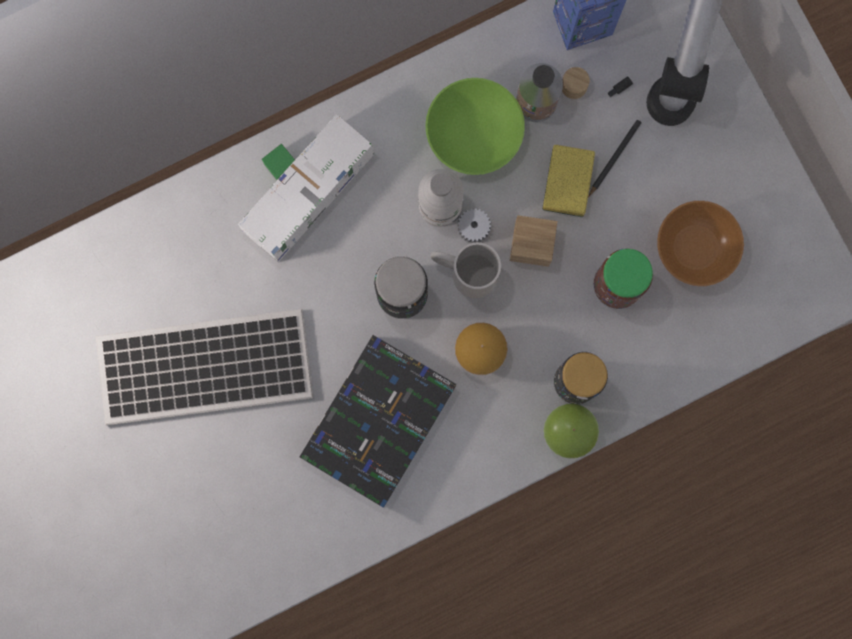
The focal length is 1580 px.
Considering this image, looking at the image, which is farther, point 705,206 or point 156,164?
point 156,164

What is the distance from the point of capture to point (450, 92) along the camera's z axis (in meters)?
2.310

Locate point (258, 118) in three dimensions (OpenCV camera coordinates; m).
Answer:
(-0.341, -0.409, 3.221)

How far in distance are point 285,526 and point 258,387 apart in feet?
0.667

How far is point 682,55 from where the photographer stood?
2168 mm

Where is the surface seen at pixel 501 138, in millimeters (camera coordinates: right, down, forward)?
(112, -267, 2326)

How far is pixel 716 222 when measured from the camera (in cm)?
230.3

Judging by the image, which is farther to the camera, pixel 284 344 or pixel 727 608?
pixel 727 608

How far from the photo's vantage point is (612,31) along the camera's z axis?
2.330 m

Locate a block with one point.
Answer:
(278, 161)

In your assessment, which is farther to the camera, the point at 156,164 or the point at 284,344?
the point at 156,164

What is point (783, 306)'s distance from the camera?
7.561 ft

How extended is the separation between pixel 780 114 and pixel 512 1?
963 millimetres

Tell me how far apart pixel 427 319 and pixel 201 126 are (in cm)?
97.0

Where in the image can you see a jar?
[401,287]

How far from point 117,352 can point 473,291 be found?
52.1 cm

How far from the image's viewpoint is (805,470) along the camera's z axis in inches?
124.43

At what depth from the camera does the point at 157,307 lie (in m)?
2.305

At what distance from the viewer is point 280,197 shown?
7.402 feet
